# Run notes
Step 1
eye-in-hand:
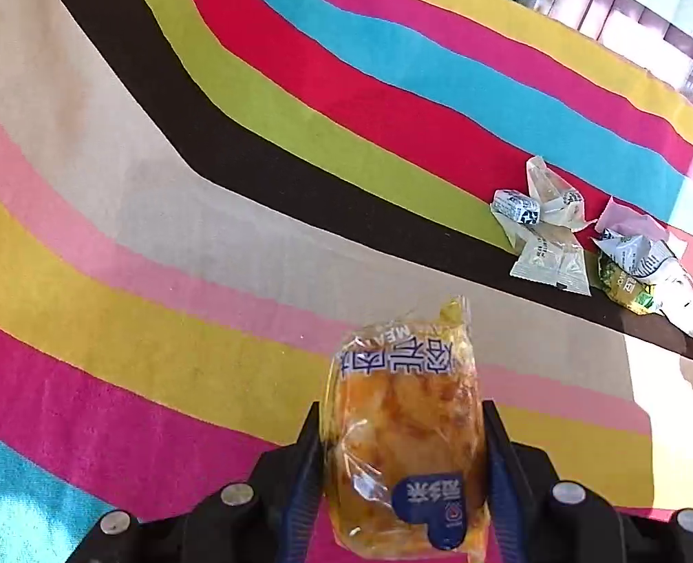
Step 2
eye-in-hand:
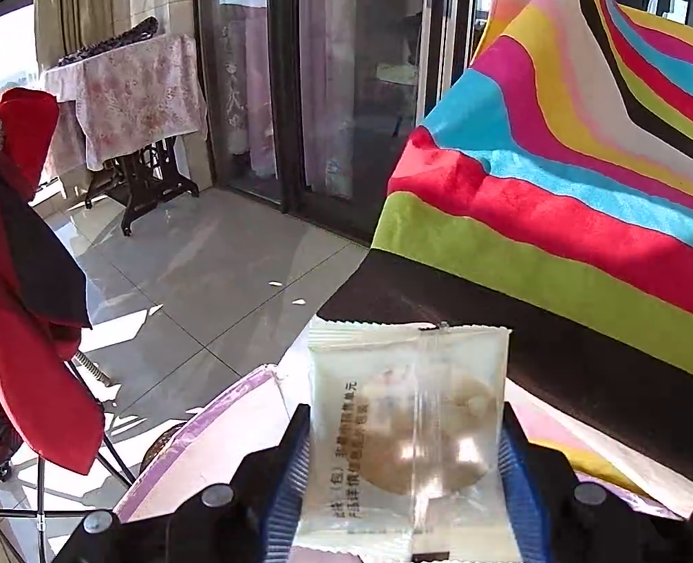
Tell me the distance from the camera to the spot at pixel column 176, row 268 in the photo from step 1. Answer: 189 mm.
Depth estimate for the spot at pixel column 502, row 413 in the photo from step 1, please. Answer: It's roughly 168 mm from the lens.
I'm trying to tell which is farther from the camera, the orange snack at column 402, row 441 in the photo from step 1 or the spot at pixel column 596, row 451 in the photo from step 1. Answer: It's the spot at pixel column 596, row 451 in the photo from step 1.
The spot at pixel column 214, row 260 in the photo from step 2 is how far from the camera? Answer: It's about 1395 mm away.
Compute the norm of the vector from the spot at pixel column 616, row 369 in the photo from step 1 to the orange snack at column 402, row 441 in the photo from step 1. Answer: Straight line: 190 mm.
